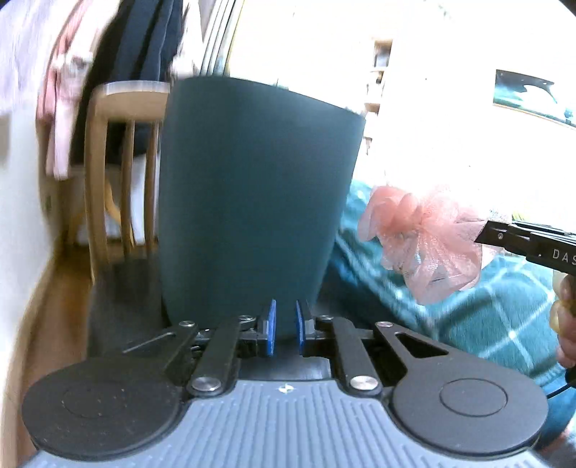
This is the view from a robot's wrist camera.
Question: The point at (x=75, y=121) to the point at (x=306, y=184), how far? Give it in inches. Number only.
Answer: 37.4

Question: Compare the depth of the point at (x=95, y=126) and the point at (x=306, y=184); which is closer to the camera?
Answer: point at (x=306, y=184)

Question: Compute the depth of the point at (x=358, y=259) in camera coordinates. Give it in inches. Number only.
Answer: 18.5

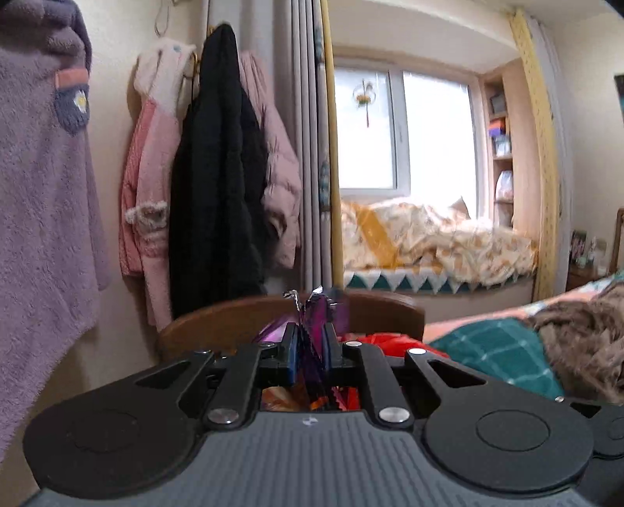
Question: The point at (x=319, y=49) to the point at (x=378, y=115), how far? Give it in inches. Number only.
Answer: 38.4

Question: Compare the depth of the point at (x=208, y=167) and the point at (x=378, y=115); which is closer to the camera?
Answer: point at (x=208, y=167)

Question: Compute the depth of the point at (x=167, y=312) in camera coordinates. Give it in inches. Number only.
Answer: 35.8

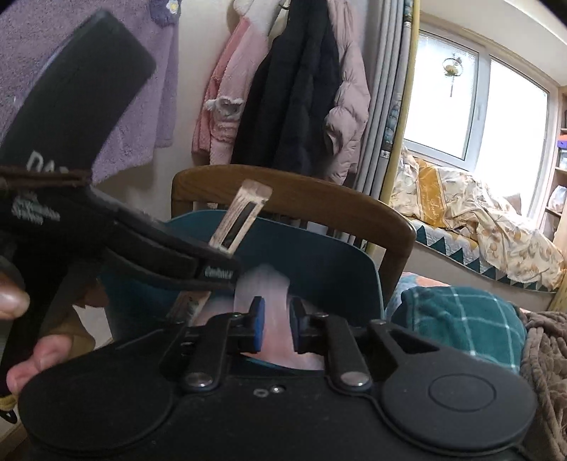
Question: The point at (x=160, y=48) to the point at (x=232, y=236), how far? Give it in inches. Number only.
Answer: 23.0

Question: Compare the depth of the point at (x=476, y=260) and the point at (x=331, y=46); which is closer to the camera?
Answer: point at (x=331, y=46)

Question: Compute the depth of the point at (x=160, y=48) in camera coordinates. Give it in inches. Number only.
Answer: 17.9

